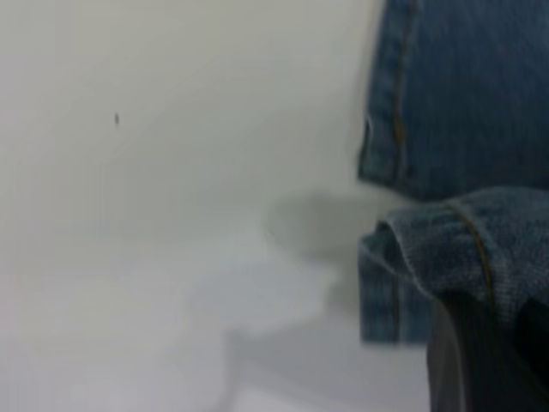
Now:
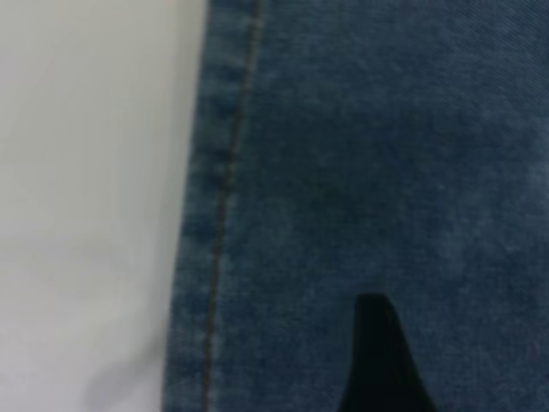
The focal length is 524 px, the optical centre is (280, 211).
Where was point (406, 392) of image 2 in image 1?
on the gripper
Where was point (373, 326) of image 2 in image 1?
on the gripper
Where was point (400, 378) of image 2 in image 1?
on the gripper
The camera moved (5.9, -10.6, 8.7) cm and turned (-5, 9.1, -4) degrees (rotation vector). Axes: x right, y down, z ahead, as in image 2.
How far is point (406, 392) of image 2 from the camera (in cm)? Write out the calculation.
Match in image 1: it moves with the camera, so can't triangulate
Estimated depth ≈ 8.5 cm
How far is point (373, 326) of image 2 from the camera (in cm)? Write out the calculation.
Match in image 1: it moves with the camera, so can't triangulate
Estimated depth ≈ 11.2 cm
